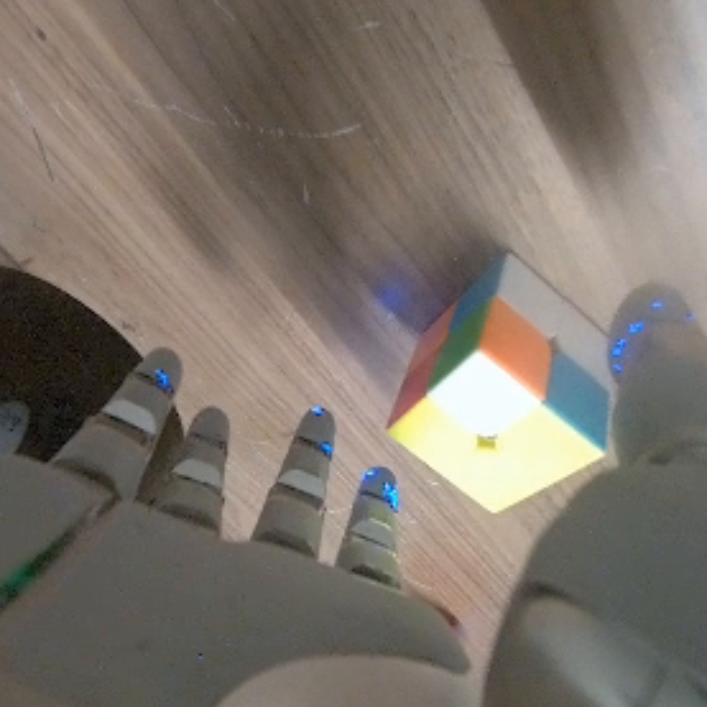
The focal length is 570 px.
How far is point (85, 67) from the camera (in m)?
0.198
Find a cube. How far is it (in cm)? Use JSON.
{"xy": [498, 417], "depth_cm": 16.8}
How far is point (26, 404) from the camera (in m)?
0.254
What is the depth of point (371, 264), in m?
0.208
